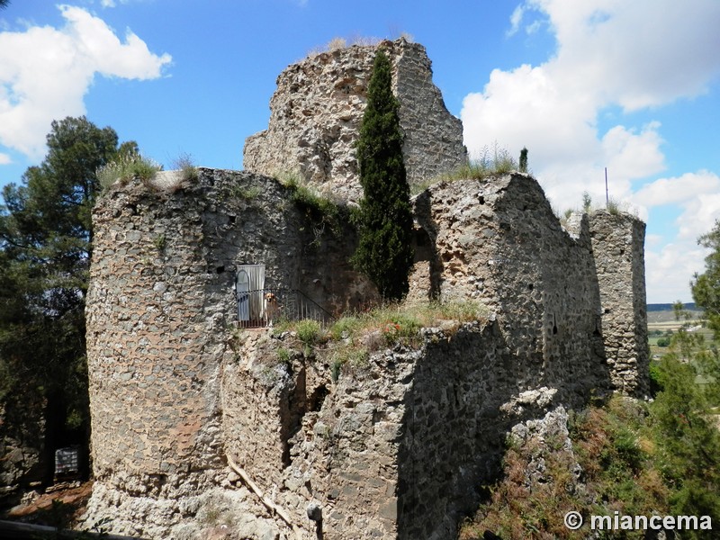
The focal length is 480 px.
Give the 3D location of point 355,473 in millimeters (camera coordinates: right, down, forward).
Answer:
(-73, 3002, 7074)

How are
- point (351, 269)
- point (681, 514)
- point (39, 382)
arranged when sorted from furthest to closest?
1. point (39, 382)
2. point (351, 269)
3. point (681, 514)

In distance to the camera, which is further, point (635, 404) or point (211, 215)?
point (635, 404)

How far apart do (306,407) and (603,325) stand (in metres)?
10.2

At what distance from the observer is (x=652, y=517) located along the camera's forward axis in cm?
920

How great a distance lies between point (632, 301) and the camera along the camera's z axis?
46.6 feet

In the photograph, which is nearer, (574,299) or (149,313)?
(149,313)

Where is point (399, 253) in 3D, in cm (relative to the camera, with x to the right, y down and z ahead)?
(90, -38, 1104)

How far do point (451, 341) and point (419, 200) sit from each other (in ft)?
14.3

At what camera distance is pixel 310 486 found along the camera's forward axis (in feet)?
25.4

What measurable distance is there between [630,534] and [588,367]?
5.39 m

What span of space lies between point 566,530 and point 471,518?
5.44ft

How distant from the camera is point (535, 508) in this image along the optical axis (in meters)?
8.39

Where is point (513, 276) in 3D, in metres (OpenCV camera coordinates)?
(3.31, 0.15, 10.38)

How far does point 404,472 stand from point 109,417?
6428 mm

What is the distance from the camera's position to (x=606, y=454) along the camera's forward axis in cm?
1032

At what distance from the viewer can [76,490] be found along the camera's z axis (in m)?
13.9

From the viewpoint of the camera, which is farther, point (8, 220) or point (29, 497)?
point (8, 220)

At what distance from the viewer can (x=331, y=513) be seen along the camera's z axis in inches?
283

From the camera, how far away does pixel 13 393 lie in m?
15.2

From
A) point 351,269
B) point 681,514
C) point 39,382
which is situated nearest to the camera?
point 681,514

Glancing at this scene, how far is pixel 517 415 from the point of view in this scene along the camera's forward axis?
9828mm

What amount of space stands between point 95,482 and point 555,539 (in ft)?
29.9
